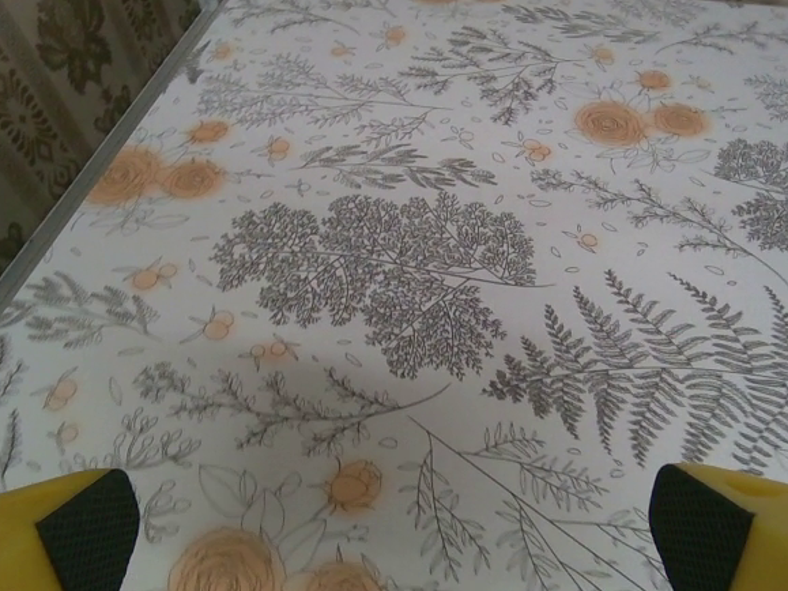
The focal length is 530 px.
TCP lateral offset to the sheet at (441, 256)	2.7 centimeters to the right.
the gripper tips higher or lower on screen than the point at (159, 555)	Higher.
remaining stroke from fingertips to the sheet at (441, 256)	17.2 centimeters.
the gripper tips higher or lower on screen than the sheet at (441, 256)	Lower.
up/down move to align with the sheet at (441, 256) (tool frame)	2.3 centimeters down.
